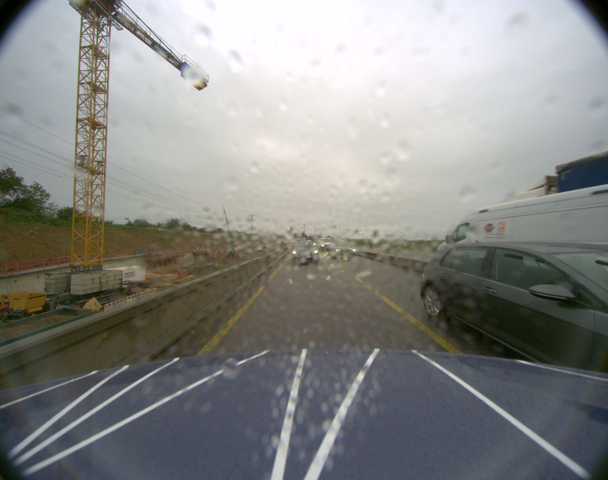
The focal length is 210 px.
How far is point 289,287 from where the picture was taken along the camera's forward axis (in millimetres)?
7517

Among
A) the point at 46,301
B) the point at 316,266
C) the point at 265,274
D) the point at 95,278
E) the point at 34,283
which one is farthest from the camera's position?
the point at 34,283

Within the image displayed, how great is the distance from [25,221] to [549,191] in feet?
203

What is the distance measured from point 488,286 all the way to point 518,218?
14.9 feet

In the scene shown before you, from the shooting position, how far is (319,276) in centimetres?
975

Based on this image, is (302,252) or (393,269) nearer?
(393,269)

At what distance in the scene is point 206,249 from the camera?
71.3 meters

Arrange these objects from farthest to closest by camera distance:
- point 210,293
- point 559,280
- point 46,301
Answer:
1. point 46,301
2. point 210,293
3. point 559,280

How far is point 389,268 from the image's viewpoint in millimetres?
11466

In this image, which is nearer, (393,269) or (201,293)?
(201,293)

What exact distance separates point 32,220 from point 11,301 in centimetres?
3006

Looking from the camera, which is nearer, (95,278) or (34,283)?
(95,278)

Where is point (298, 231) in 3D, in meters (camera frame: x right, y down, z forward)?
(-1.55, -2.38, 48.73)

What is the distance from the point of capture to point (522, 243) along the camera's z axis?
579cm

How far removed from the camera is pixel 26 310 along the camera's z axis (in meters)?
17.4

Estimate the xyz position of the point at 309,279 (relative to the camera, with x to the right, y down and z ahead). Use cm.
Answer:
(16, 155, 899)

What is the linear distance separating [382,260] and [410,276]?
523 cm

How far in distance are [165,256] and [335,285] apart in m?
50.8

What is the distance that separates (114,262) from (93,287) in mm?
20083

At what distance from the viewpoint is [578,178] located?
7401 millimetres

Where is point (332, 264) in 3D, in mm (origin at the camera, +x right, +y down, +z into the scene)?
(1861, 1438, 14268)

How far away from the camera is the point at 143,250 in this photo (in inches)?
1718

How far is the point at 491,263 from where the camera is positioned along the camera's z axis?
294 centimetres
